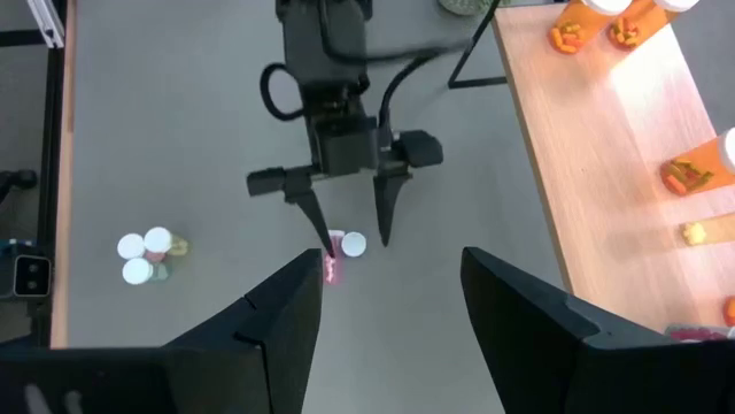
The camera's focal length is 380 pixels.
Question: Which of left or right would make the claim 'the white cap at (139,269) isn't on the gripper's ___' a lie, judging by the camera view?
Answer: Left.

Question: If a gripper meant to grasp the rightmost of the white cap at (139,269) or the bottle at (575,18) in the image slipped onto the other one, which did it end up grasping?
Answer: The white cap.

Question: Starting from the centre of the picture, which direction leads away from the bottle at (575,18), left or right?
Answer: Left.

